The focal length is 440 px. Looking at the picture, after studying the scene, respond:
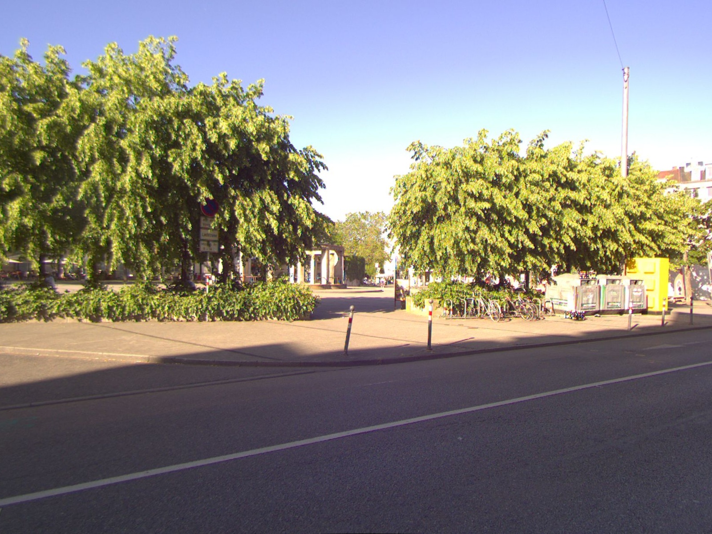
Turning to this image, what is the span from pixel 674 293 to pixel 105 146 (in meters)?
36.6

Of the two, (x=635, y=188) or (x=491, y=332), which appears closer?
(x=491, y=332)

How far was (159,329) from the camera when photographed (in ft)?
36.9

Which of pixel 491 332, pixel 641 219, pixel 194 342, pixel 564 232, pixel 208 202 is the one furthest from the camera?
pixel 641 219

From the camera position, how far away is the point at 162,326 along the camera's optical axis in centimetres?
1180

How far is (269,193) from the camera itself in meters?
13.5

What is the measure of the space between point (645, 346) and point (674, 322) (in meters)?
6.50

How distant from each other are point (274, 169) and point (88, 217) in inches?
212

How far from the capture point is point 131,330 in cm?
1114

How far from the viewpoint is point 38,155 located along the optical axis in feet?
37.8

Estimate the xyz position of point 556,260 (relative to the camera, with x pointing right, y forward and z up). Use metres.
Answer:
(9.30, 20.03, 0.26)

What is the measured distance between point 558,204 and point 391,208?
6.83 m

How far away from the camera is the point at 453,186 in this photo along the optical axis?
52.1 feet

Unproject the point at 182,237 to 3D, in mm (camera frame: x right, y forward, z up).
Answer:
(-5296, 13565, 872)

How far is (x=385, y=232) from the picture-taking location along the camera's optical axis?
18700 mm

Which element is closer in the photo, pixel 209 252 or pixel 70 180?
pixel 70 180

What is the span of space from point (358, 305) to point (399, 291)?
1.84m

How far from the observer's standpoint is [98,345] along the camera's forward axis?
29.3 ft

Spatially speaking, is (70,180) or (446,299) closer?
(70,180)

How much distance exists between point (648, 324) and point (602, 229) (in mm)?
5860

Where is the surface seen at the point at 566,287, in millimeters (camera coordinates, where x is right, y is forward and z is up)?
(8197, 16774, -770)

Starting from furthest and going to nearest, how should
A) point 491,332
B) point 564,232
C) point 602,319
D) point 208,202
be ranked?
point 564,232
point 602,319
point 208,202
point 491,332

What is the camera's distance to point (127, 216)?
1185 centimetres
